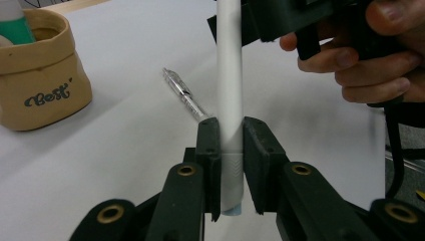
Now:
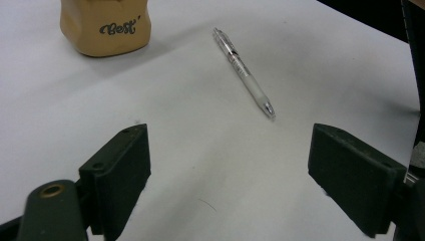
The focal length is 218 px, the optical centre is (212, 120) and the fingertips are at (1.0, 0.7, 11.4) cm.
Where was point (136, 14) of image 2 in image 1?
[66, 78]
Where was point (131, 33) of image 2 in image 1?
[66, 97]
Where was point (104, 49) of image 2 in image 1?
[37, 120]
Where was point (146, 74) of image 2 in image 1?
[91, 137]
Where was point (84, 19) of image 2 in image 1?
[2, 97]
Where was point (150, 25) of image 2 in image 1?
[89, 82]
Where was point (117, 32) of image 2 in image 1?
[48, 101]
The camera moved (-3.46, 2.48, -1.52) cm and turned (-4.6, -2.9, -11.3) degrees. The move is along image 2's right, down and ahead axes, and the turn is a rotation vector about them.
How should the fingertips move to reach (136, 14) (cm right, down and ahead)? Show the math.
In image 1: (66, 78)
Lens distortion: small
Without the rotation = (66, 78) rotated by (4.6, 2.9, 11.3) degrees = (91, 34)
Disparity in x = 91 - 136 = -45 px
Pixels from centre = 91 - 212 = -121 px
Depth = (focal length × move right - pixels from centre × move ahead) / disparity = (218 × (-3.46) - (-121) × (-1.52)) / (-45) = (-754.28 - 183.92) / (-45) = -938.2 / (-45) = 20.8 cm
Right of the camera = (x - centre x) × depth / focal length = (136 - 212) × 20.8 / 218 = -7.3 cm
Down from the camera = (y - centre y) × depth / focal length = (14 - 120) × 20.8 / 218 = -10.1 cm
Offset = (right, down, depth) - fingertips = (-7.3, -10.1, 20.8) - (1.0, 0.7, 11.4) = (-8.3, -10.8, 9.4) cm
Between the fingers? no
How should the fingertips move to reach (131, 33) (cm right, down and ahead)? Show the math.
In image 1: (66, 97)
Lens distortion: small
Without the rotation = (66, 97) rotated by (4.6, 2.9, 11.3) degrees = (88, 53)
Disparity in x = 88 - 131 = -43 px
Pixels from centre = 88 - 212 = -124 px
Depth = (focal length × move right - pixels from centre × move ahead) / disparity = (218 × (-3.46) - (-124) × (-1.52)) / (-43) = (-754.28 - 188.48) / (-43) = -942.76 / (-43) = 21.9 cm
Right of the camera = (x - centre x) × depth / focal length = (131 - 212) × 21.9 / 218 = -8.1 cm
Down from the camera = (y - centre y) × depth / focal length = (33 - 120) × 21.9 / 218 = -8.7 cm
Offset = (right, down, depth) - fingertips = (-8.1, -8.7, 21.9) - (1.0, 0.7, 11.4) = (-9.1, -9.4, 10.5) cm
Between the fingers? no
